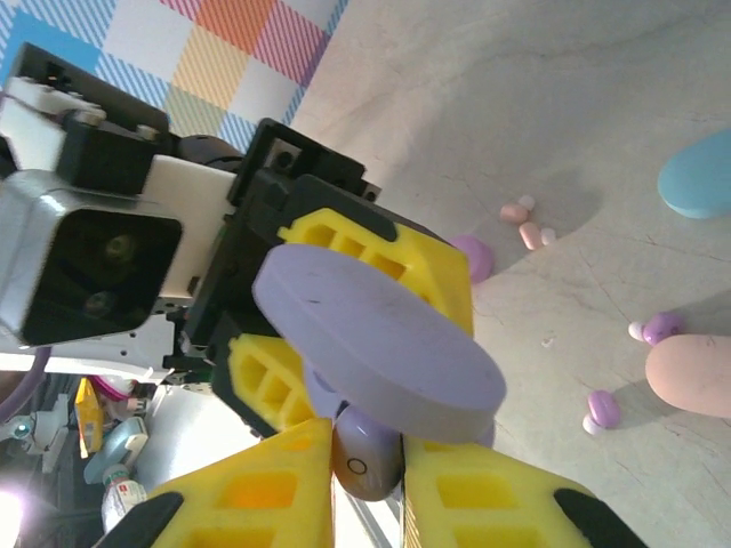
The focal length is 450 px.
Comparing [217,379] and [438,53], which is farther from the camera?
[438,53]

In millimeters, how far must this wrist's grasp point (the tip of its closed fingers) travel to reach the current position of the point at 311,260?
41

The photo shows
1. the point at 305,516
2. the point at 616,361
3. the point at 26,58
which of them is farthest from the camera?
the point at 616,361

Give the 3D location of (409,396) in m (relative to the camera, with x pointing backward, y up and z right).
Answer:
(-0.071, -0.019, 0.008)

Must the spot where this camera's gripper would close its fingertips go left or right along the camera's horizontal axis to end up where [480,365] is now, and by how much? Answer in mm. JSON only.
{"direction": "right", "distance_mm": 22}

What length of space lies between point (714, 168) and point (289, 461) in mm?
281

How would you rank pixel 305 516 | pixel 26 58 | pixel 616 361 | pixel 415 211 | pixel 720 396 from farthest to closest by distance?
1. pixel 415 211
2. pixel 616 361
3. pixel 720 396
4. pixel 26 58
5. pixel 305 516

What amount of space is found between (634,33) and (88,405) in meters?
0.895

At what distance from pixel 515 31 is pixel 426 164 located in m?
0.139

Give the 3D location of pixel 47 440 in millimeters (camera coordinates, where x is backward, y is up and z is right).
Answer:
(-1168, -432, -822)

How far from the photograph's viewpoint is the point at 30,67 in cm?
17.6

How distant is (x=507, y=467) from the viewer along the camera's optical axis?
7.0cm

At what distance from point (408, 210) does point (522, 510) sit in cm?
40.2

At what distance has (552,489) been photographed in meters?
0.063

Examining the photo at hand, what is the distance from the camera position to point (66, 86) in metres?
0.178

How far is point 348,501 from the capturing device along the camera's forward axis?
0.423 m

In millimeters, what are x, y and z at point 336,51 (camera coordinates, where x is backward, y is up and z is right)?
(-622, 312, -33)

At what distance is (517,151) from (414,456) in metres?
0.345

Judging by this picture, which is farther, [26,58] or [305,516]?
[26,58]

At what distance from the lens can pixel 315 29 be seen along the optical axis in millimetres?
684

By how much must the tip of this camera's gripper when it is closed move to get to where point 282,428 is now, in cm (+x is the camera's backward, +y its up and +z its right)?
(-4.7, -1.3, -2.6)

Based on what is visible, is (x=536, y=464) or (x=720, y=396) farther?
(x=536, y=464)

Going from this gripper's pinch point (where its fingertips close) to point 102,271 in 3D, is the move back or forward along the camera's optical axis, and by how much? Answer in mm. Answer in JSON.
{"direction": "forward", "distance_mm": 28}

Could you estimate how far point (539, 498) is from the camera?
6.1 cm

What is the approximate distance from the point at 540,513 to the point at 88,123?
0.423 feet

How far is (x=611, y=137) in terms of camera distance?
0.313 meters

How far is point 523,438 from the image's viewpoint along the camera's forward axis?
0.313 metres
